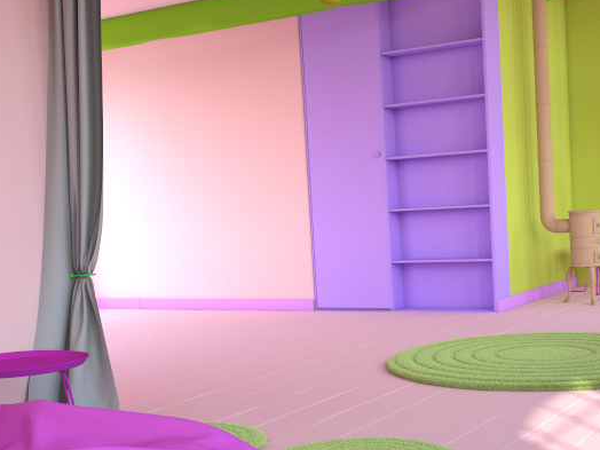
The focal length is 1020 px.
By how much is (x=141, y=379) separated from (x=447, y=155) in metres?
3.90

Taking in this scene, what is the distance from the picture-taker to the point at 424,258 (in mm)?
9379

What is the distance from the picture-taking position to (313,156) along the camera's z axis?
31.7 feet

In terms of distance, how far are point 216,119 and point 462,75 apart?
2.57 metres

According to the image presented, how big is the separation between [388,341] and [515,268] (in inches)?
88.5

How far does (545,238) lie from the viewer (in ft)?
32.4

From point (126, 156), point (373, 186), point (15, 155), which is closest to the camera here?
point (15, 155)

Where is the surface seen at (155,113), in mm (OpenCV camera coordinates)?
(-1521, -1162, 10697)

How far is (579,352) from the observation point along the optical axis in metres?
6.15

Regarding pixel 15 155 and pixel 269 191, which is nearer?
pixel 15 155

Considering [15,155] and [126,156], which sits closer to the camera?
[15,155]

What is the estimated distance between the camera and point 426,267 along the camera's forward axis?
9373 mm

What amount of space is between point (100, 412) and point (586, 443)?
2.15 m

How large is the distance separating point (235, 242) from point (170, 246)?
85 cm

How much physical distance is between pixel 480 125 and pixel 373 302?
187 centimetres

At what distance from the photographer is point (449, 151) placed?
9.20 m

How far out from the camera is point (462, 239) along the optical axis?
30.1 ft

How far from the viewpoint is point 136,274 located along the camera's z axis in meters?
11.0

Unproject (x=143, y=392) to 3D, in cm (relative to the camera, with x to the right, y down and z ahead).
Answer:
(-92, 98, 590)

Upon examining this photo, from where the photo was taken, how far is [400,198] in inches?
373

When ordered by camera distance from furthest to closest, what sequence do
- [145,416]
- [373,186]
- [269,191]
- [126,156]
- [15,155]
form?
[126,156], [269,191], [373,186], [15,155], [145,416]

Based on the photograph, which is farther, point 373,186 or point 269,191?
point 269,191

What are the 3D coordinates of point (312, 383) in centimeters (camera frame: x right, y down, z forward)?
(7, 92, 590)
